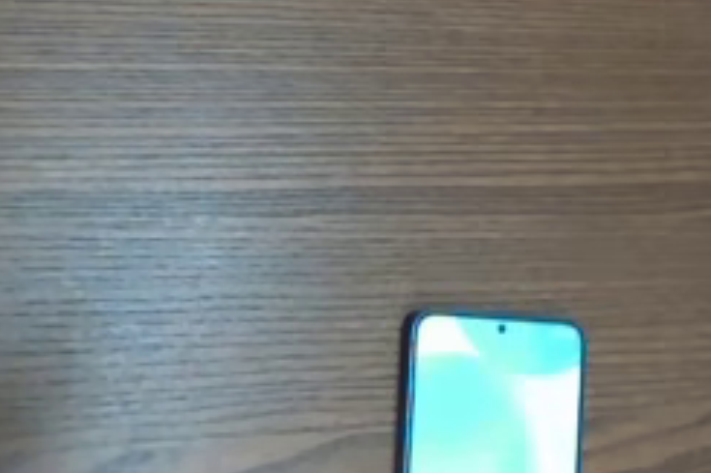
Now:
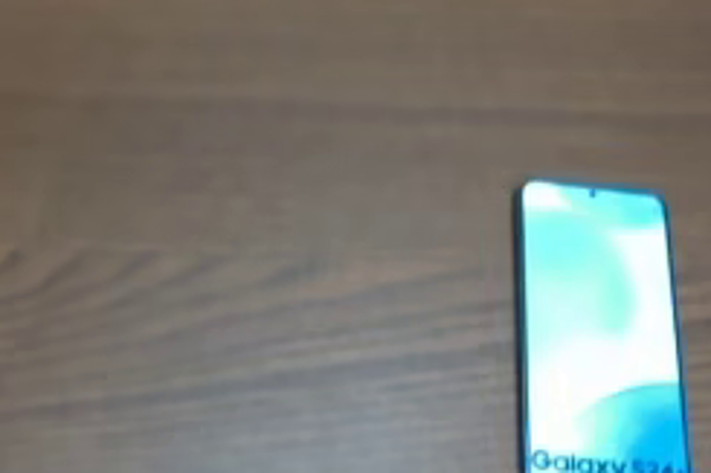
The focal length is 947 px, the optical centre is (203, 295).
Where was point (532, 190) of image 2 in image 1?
[429, 326]
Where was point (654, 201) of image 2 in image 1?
[572, 331]
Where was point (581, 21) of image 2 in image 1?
[511, 37]
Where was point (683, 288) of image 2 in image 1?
[588, 440]
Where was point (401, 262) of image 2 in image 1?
[255, 439]
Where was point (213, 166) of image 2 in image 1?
out of view
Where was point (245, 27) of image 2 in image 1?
[32, 53]
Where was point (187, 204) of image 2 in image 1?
out of view
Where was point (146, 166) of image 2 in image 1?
out of view
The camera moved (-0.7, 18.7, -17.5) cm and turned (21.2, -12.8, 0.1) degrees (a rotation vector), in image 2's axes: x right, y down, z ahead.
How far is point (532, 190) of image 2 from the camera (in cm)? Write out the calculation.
In image 1: (429, 326)
Lens distortion: small
Without the rotation = (429, 326) rotated by (-21.2, 12.8, -0.1) degrees = (706, 720)
Shift in y = 720 - 190 = 530 px
Pixels from centre = 720 - 295 = 425 px
Depth = (focal length * move down - pixels from centre * move ahead) / shift = (947 * 18.7 - 425 * (-17.5)) / 530 = (17708.9 - (-7437.5)) / 530 = 25146.4 / 530 = 47.4 cm
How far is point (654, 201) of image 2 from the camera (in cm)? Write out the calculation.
In image 1: (572, 331)
Lens distortion: small
Without the rotation = (572, 331) rotated by (-21.2, 12.8, -0.1) degrees = (899, 736)
Shift in y = 736 - 201 = 535 px
Pixels from centre = 736 - 295 = 441 px
Depth = (focal length * move down - pixels from centre * move ahead) / shift = (947 * 18.7 - 441 * (-17.5)) / 535 = (17708.9 - (-7717.5)) / 535 = 25426.4 / 535 = 47.5 cm
